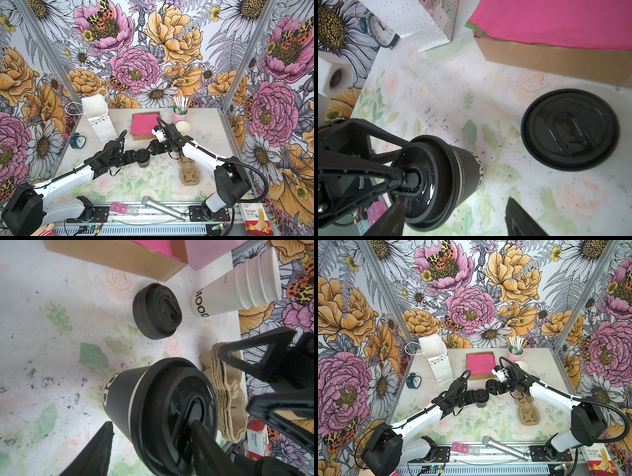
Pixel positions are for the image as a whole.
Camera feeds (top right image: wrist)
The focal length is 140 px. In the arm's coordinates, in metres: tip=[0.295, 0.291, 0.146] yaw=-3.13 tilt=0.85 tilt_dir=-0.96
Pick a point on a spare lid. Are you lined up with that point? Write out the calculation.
Spare lid: pixel (569, 129)
Going straight down, the gripper lands at: (504, 179)
Gap right in the image ~ 0.082 m
Gap up in the image ~ 0.059 m
Image right, in the arm's axes = (cos(yaw), sin(yaw)) = (cos(-3.13), sin(-3.13)) = (-1.000, -0.012)
Image up, in the arm's axes = (-sin(yaw), cos(yaw)) = (0.012, -1.000)
Move = gap right * image right + gap up * image up = 0.082 * (-1.000, -0.012) + 0.059 * (0.012, -1.000) = (-0.081, -0.060) m
New position = tip + move = (0.295, 0.291) + (-0.081, -0.060) = (0.214, 0.231) m
Distance to move = sqrt((-0.081)**2 + (-0.060)**2) = 0.101 m
Lined up (within 0.02 m)? 0.101 >= 0.02, so no
